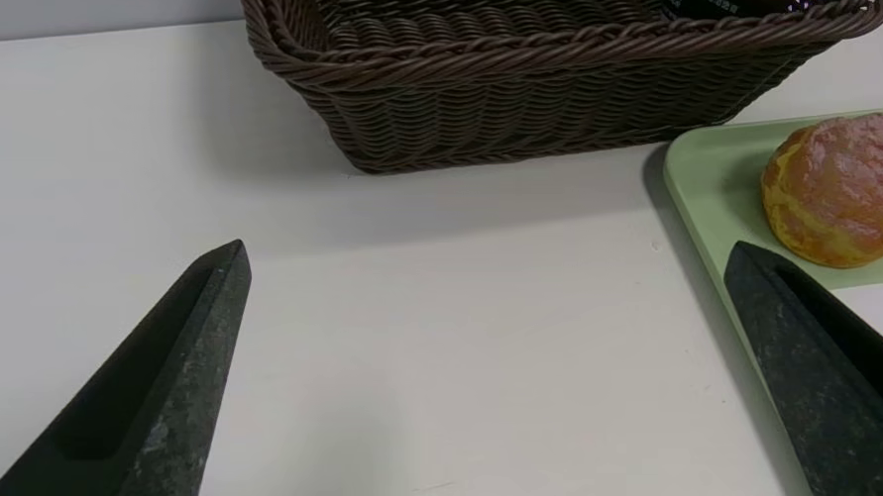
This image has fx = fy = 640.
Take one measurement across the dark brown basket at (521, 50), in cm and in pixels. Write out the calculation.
True size ≈ 25.8 cm
Edges: (254, 49), (825, 49)
Size in the image = 825 - 254 = 571 px
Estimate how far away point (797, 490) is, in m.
0.257
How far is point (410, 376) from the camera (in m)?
0.286
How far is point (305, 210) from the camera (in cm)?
34.0
